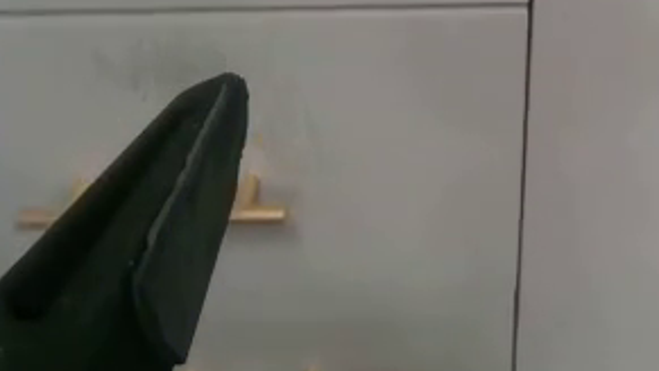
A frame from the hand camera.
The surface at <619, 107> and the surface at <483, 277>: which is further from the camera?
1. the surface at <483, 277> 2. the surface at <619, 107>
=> 1.
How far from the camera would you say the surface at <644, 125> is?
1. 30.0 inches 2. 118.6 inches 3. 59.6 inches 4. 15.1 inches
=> 4.
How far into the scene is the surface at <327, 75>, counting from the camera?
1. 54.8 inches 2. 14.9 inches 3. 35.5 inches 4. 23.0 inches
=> 2.
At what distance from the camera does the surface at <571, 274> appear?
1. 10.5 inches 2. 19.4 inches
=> 2.
